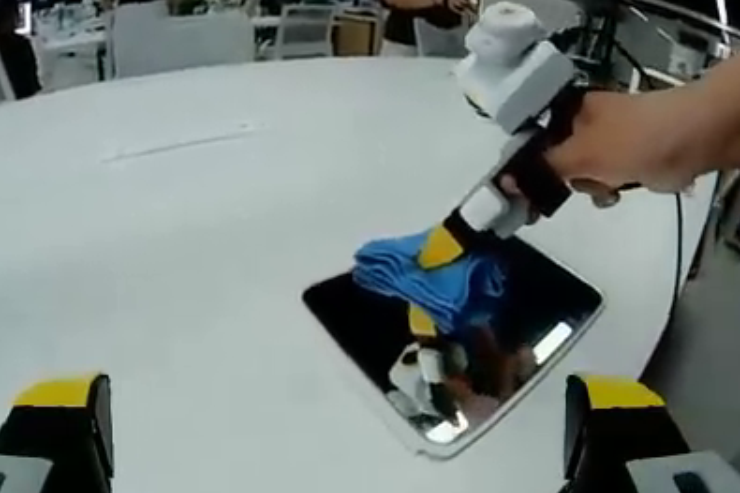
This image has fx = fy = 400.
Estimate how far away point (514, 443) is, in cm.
19.8
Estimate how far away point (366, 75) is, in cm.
109.1
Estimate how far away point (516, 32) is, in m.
0.21
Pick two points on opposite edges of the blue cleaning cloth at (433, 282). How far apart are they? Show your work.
Real span: about 12.3 cm
Endpoints: (357, 258), (498, 303)
Span in pixels = sqrt((498 - 357)^2 + (303 - 258)^2) = 148 px
